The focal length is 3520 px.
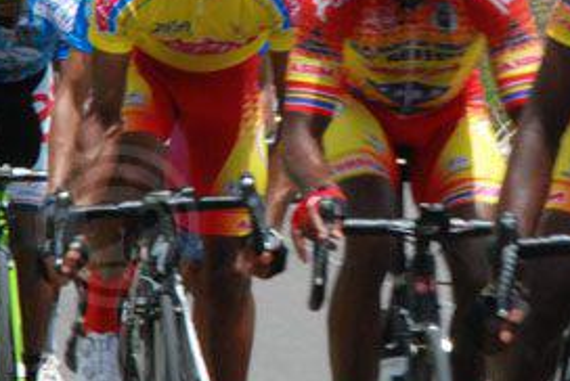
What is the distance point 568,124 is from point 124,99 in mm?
3850

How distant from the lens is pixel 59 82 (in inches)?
529

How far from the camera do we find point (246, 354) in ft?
37.7

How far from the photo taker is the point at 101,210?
1042 centimetres

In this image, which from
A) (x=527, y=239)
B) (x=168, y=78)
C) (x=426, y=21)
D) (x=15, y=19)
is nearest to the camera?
(x=527, y=239)

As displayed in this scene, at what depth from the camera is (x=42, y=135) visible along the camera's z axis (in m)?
15.7

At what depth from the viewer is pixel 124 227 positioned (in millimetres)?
11492

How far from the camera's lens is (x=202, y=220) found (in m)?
11.7

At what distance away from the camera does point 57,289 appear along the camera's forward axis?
1330 cm

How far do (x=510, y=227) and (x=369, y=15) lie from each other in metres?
2.53

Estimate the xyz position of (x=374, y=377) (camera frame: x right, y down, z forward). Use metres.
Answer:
(0.25, 0.54, 10.08)

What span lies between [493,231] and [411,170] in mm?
2481

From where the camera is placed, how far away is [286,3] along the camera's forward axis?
11.9m

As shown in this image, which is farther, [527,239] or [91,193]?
[91,193]

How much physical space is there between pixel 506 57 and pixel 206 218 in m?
1.60

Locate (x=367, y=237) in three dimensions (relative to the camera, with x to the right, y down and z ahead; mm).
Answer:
(245, 139, 10413)

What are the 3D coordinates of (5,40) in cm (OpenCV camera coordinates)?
(-118, -63, 1483)

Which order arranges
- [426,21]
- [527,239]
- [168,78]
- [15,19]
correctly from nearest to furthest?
[527,239], [426,21], [168,78], [15,19]

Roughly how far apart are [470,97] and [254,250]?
1421mm

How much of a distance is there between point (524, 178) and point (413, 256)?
985mm

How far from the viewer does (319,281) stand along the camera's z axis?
928 cm

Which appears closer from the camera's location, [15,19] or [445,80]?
[445,80]
